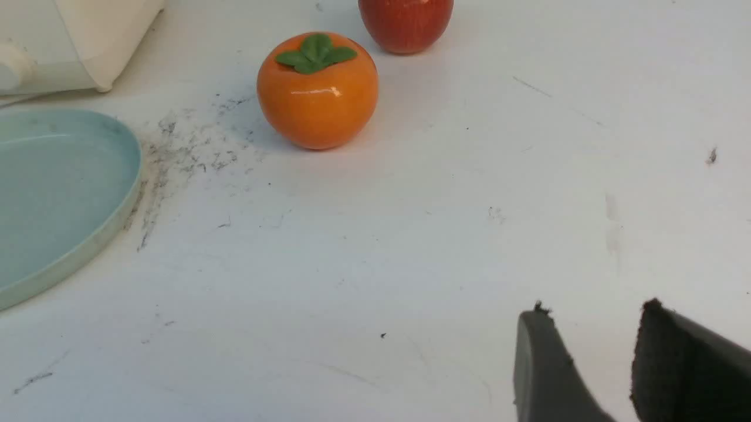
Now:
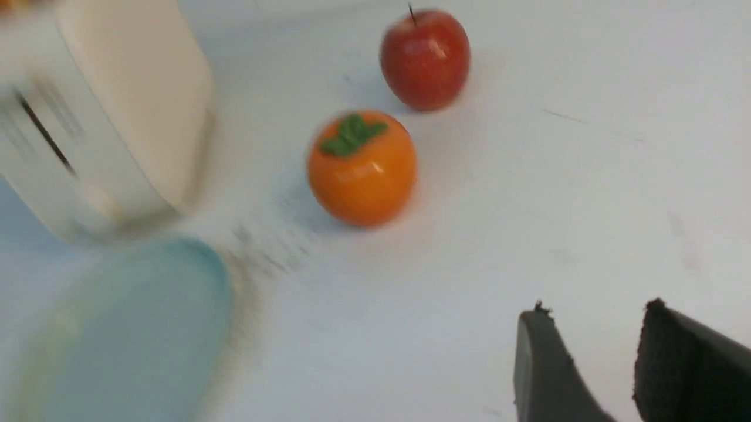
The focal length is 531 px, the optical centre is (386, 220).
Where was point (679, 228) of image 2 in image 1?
[614, 219]
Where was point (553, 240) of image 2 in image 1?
[494, 205]
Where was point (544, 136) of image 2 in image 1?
[507, 105]
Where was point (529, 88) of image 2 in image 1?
[501, 57]
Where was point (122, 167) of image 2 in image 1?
[48, 21]
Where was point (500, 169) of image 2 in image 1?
[457, 126]
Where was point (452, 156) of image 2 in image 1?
[411, 103]
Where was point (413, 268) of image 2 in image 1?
[349, 203]
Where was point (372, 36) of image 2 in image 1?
out of view
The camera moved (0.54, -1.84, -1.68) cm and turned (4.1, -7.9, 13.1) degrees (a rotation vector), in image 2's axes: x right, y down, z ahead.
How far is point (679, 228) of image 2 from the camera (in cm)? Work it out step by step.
Match in image 1: (614, 219)
Lens distortion: small
With the camera's turn undone = (614, 219) rotated by (-4.1, 7.9, -13.1) degrees = (704, 194)
Disparity in y = 194 − 228 = -34 px
Pixels from centre = 194 − 220 = -26 px
Depth = (focal length × move down − pixels from centre × move ahead) / disparity = (531 × (-1.84) − (-26) × (-1.68)) / (-34) = (-977.04 − 43.68) / (-34) = -1020.72 / (-34) = 30.0 cm
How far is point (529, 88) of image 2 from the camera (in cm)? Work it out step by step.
Match in image 1: (501, 57)
Lens distortion: small
With the camera's turn undone = (501, 57) rotated by (-4.1, 7.9, -13.1) degrees = (540, 62)
Disparity in y = 62 − 88 = -26 px
Pixels from centre = 62 − 220 = -158 px
Depth = (focal length × move down − pixels from centre × move ahead) / disparity = (531 × (-1.84) − (-158) × (-1.68)) / (-26) = (-977.04 − 265.44) / (-26) = -1242.48 / (-26) = 47.8 cm
